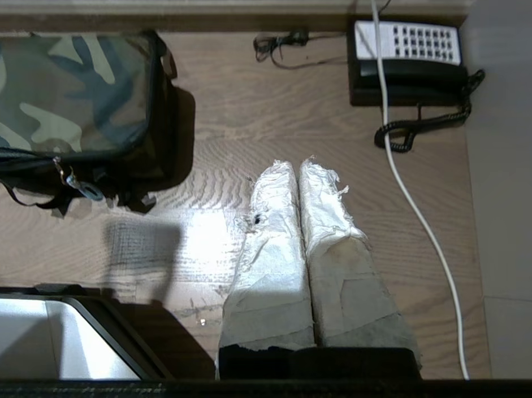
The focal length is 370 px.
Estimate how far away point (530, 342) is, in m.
0.513
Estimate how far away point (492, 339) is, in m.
0.608
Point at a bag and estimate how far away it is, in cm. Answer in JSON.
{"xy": [52, 112], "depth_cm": 51.9}
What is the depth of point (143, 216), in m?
0.665
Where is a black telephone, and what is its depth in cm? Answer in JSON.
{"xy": [429, 81], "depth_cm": 64.7}
